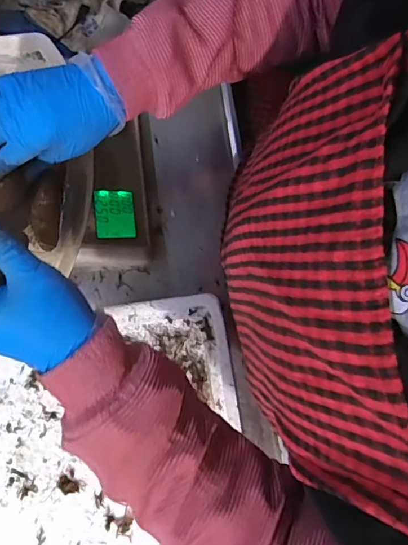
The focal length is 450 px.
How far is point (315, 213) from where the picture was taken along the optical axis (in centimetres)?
24.8

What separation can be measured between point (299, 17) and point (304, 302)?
23.5 centimetres

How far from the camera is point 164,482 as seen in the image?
1.028 feet

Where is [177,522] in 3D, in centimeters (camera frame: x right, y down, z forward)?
(-1.9, 15.1, 31.5)

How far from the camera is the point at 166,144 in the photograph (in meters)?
0.576

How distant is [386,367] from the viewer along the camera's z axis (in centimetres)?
21.4

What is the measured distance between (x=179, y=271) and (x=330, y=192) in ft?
1.161

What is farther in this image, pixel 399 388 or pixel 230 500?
pixel 230 500

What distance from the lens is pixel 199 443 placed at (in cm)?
32.3

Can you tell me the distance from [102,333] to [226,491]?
12.8cm

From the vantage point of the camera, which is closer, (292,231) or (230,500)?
(292,231)

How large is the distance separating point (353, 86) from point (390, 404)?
15.6 cm

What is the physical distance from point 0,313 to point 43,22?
47.5 centimetres

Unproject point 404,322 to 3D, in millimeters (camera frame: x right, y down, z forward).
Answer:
(87, 20, 214)

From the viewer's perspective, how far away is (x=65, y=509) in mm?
546

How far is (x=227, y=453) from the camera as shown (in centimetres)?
34.1

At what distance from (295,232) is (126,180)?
341mm

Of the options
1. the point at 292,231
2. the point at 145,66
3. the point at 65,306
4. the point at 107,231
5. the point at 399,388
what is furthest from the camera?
the point at 107,231

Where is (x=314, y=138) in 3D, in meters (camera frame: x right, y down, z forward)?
(0.065, -0.079, 0.260)

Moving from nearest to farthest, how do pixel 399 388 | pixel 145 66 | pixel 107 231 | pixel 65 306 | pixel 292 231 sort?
pixel 399 388
pixel 292 231
pixel 65 306
pixel 145 66
pixel 107 231

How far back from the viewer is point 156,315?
533mm

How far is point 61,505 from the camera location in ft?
1.794

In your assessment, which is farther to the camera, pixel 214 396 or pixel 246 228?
pixel 214 396
